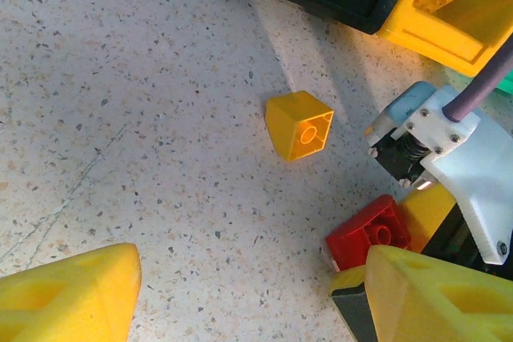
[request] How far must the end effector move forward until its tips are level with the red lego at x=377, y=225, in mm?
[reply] 110
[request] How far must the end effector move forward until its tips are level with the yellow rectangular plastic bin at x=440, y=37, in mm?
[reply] 216
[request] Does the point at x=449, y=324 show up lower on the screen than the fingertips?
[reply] yes
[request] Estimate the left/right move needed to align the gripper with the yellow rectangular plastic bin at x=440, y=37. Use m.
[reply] right: 0.150
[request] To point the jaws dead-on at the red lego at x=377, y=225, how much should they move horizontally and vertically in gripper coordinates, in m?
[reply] right: 0.083; down: 0.083
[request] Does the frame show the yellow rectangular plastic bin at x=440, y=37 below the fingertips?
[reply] no
